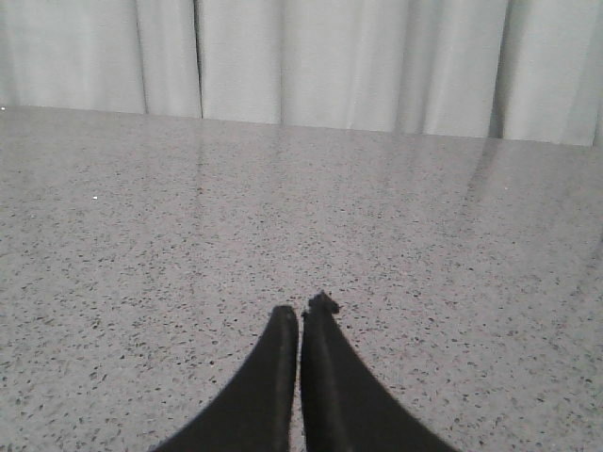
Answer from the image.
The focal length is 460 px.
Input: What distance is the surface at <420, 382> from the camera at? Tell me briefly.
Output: Roughly 22.2 centimetres.
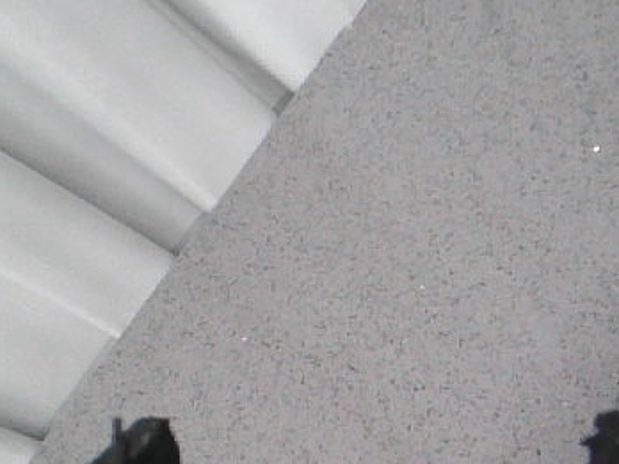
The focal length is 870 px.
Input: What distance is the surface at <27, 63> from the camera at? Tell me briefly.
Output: Roughly 53.4 centimetres.
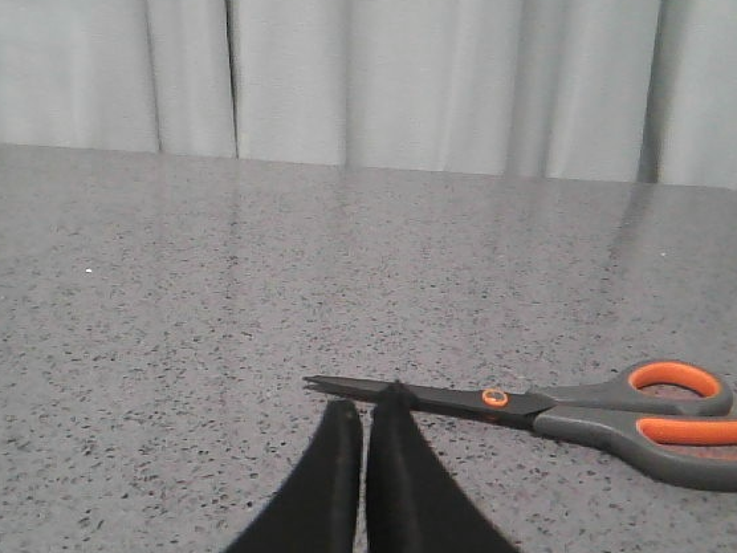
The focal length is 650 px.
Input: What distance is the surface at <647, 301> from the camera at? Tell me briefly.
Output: Roughly 40.0 centimetres.
